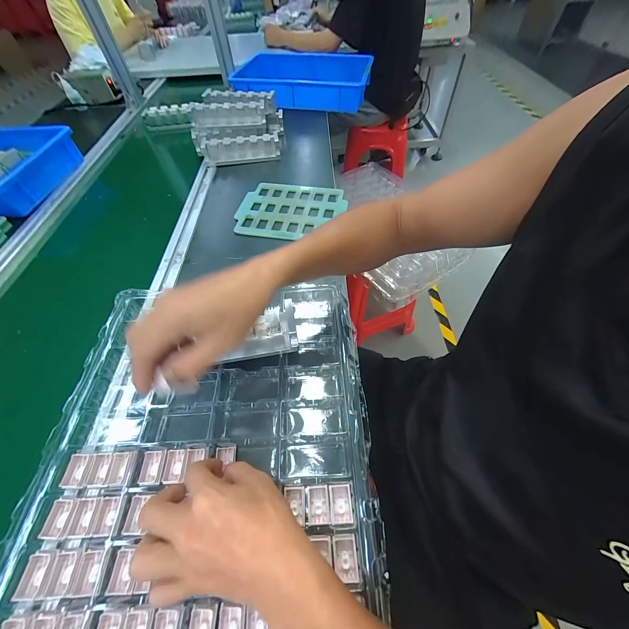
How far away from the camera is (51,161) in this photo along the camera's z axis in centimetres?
64.9

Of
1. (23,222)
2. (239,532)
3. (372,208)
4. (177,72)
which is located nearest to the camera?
(239,532)

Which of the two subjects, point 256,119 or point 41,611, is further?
point 256,119

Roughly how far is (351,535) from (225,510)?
0.434 ft

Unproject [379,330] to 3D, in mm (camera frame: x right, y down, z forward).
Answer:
(266, 64, 1089)

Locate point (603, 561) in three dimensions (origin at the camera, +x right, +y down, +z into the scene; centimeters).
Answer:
(18.6, 15.9, 17.2)

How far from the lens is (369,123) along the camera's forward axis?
4.341 feet

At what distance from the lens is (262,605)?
0.614ft

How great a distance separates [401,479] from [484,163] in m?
0.379

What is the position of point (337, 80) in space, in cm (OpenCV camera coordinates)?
(8.5, -88.3, 100.8)

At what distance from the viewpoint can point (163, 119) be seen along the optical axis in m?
0.845

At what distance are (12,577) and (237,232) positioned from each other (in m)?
0.510

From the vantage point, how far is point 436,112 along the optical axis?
1.822 m

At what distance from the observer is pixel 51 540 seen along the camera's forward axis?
0.263 meters

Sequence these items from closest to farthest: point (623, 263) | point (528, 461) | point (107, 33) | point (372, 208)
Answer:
point (623, 263), point (528, 461), point (372, 208), point (107, 33)

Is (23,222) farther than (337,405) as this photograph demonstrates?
Yes

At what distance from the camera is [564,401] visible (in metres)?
0.194

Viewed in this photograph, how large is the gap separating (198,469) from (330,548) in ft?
0.475

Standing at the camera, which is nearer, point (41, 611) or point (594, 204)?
point (594, 204)

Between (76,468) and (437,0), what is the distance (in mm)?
2406

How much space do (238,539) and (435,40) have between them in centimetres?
224.5

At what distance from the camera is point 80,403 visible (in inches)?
12.72

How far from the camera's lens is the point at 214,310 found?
8.87 inches
